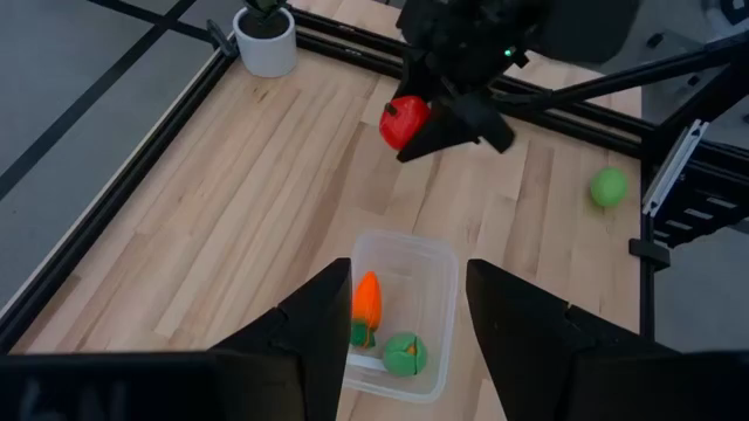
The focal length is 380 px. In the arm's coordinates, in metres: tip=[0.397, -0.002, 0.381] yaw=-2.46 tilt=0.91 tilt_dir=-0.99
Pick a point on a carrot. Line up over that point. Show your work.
Carrot: at (368, 298)
Where the gripper would land: (344, 406)
Error right in the picture ≈ 0.021 m
Error up in the picture ≈ 0.112 m
Picture right, in the arm's axes = (cos(yaw), sin(yaw)) = (cos(-2.46), sin(-2.46)) = (-0.777, -0.630)
Picture up, in the arm's axes = (-sin(yaw), cos(yaw)) = (0.630, -0.777)
Move = error right × picture right + error up × picture up = 0.021 × (-0.777, -0.630) + 0.112 × (0.630, -0.777) = (0.054, -0.100) m
Target = tip + move = (0.397, -0.002) + (0.054, -0.100) = (0.451, -0.102) m
Length of the move = √(0.054² + (-0.100)²) = 0.114 m
Lined up already (within 0.02 m)? 0.114 ≥ 0.02, so no
